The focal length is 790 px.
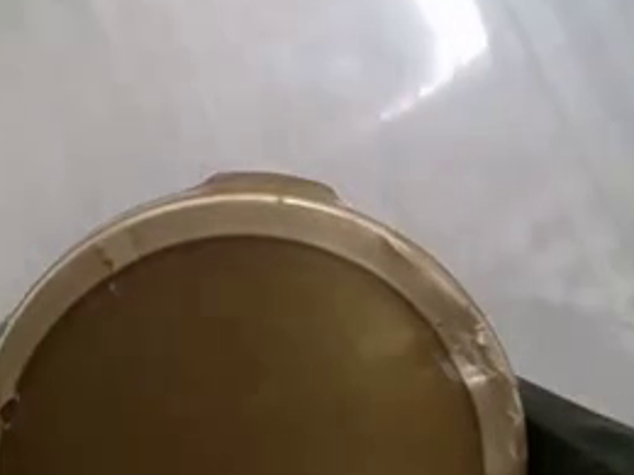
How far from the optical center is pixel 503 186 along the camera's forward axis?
34.0 centimetres

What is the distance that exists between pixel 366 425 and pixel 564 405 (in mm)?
25

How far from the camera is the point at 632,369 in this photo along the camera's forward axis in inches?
13.64

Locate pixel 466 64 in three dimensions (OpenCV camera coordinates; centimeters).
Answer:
(5.8, -7.0, 33.7)

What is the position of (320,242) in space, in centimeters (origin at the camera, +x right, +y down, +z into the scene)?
(0.0, 0.1, 8.2)

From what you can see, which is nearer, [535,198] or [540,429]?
[540,429]

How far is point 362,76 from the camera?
1.097 feet

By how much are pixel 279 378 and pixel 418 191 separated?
0.261 meters

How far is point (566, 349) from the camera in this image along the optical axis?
344 mm

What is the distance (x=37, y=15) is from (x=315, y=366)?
0.290m

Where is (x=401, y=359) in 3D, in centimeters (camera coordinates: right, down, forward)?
(0.8, 1.3, 8.4)

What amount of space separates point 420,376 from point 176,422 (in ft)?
0.084

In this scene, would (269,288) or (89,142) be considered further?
(89,142)

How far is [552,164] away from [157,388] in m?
0.286

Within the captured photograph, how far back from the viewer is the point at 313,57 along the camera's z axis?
33.2 cm

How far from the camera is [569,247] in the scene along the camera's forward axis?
13.50 inches

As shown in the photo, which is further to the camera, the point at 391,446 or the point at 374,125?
the point at 374,125

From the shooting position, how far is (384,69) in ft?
1.098

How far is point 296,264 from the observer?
82 mm

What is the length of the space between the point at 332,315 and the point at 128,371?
2.2 centimetres

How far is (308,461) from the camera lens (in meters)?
0.083
